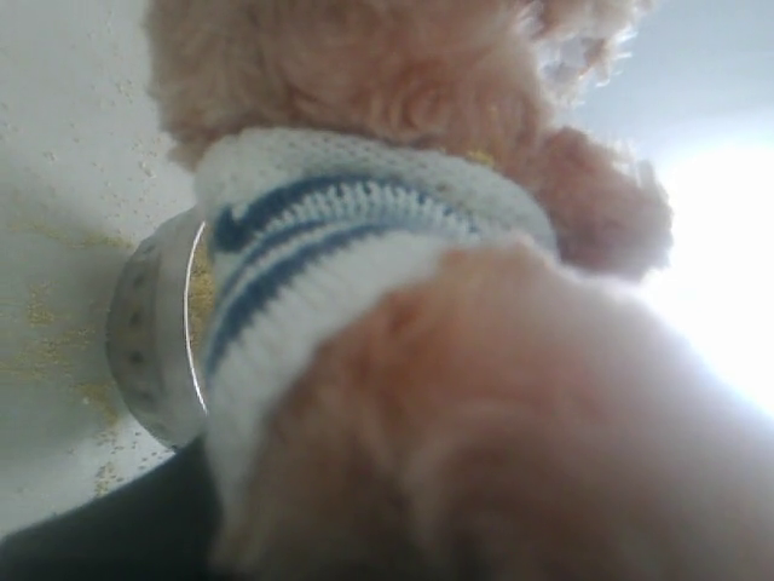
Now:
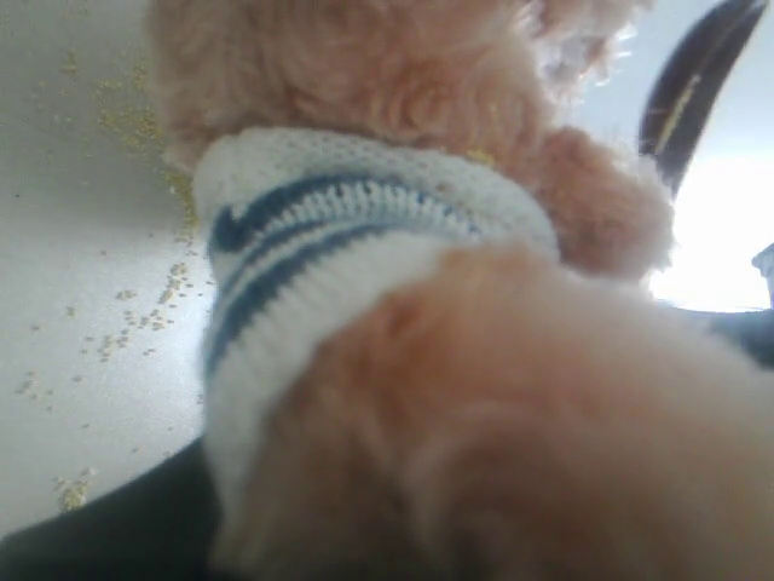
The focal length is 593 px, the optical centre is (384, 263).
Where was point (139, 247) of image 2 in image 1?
[57, 468]
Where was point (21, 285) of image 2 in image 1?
out of view
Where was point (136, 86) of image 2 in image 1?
[30, 325]
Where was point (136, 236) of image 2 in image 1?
[52, 460]
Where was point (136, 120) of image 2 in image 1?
[35, 355]
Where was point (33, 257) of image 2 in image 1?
out of view
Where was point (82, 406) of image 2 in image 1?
out of view
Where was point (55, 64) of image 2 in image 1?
out of view
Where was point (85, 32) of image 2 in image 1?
out of view
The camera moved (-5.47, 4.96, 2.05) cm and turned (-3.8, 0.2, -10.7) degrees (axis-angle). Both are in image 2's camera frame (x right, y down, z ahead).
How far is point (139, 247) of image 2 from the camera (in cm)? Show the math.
Match in image 1: (57, 468)
Lens distortion: small
Without the rotation = (57, 468) rotated by (3.8, -0.2, 10.7) degrees = (32, 363)
Shift in y = 363 − 247 = 116 px
Pixels from centre = 363 − 263 = 100 px
Depth = (focal length × move down − pixels from centre × move ahead) ÷ shift = (593 × 4.96 − 100 × 2.05) ÷ 116 = (2941.28 − 205) ÷ 116 = 2736.28 ÷ 116 = 23.6 cm
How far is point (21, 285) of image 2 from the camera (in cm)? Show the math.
Match in image 1: out of view, so can't triangulate
Depth ≈ 19.0 cm
